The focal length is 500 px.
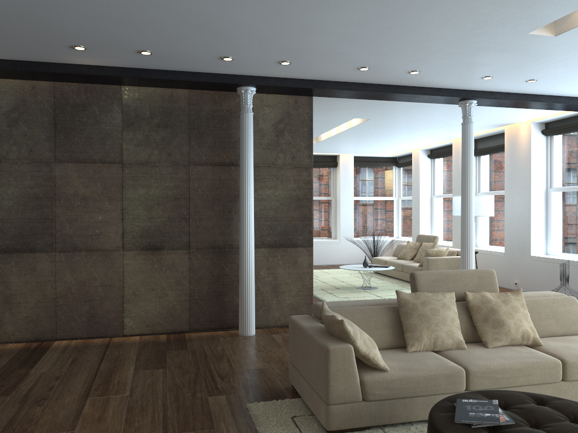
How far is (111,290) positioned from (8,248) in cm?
118

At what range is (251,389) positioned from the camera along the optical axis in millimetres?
4057

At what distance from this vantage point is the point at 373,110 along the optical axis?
7.69 metres

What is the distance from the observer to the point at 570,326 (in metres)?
4.25

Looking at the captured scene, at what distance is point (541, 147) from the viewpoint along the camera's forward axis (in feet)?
28.8

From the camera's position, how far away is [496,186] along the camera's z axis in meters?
10.2

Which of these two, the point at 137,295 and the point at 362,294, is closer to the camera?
the point at 137,295

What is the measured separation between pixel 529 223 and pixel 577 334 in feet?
16.1

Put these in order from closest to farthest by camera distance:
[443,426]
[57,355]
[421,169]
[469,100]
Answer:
[443,426]
[57,355]
[469,100]
[421,169]

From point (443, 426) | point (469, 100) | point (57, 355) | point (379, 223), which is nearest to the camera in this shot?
point (443, 426)

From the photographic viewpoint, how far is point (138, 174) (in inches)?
229

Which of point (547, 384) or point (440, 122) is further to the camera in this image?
point (440, 122)

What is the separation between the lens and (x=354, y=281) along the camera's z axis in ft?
33.8

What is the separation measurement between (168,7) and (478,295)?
3350mm

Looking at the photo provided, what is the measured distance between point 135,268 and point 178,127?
173 centimetres

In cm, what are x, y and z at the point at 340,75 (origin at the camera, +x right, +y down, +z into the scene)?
(59, -161, 568)

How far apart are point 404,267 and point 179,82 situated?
633 centimetres

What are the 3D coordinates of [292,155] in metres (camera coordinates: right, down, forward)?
(0.05, -0.77, 6.26)

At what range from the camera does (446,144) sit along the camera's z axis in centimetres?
1158

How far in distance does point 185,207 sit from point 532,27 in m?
3.99

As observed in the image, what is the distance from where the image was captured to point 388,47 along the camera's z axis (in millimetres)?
4729

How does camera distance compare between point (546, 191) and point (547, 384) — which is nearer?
point (547, 384)

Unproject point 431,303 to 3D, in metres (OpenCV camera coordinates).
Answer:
(1.11, 0.68, 3.90)
